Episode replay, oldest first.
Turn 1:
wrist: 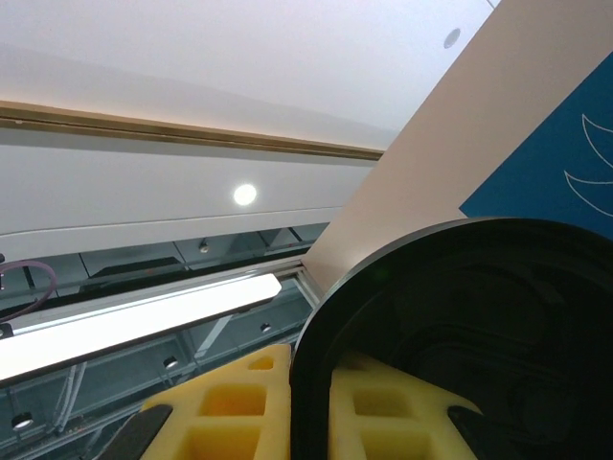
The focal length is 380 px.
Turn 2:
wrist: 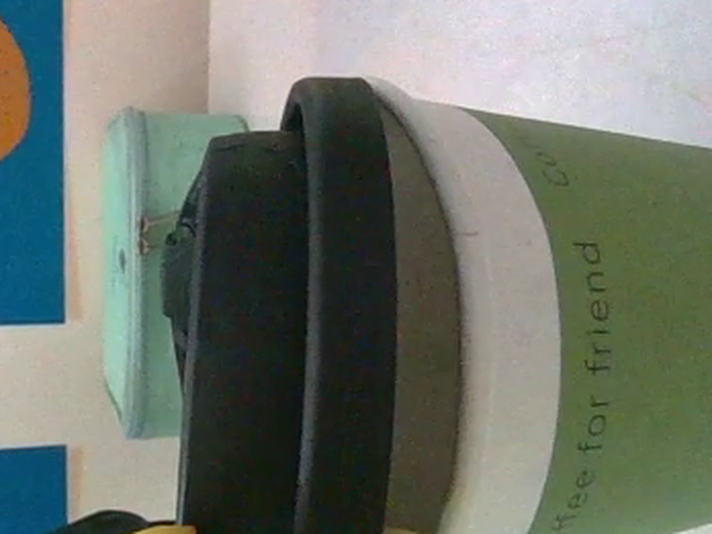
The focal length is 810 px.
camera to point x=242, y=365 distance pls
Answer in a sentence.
Its depth is about 88 mm.
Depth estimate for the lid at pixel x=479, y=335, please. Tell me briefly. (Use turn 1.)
Approximately 96 mm.
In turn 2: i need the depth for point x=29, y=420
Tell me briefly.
Roughly 761 mm from the viewpoint.
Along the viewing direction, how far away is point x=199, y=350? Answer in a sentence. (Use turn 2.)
I'd say 89 mm.
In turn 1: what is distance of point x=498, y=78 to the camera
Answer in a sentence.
It's about 619 mm away.
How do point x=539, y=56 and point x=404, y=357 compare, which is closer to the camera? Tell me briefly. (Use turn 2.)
Should be point x=404, y=357.
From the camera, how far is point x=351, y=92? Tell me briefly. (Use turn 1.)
Depth: 2369 mm.
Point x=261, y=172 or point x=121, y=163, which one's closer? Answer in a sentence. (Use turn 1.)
I'd say point x=121, y=163.
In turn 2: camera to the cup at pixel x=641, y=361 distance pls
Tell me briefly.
Maybe 112 mm.
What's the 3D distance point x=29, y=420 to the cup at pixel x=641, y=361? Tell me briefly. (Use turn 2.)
Looks like 755 mm.
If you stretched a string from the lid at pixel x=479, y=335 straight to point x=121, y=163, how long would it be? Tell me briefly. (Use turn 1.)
Just about 1863 mm.
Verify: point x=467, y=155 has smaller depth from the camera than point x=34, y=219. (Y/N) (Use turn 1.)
Y
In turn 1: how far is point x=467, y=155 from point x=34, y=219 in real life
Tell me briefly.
Best guess: 1778 mm.
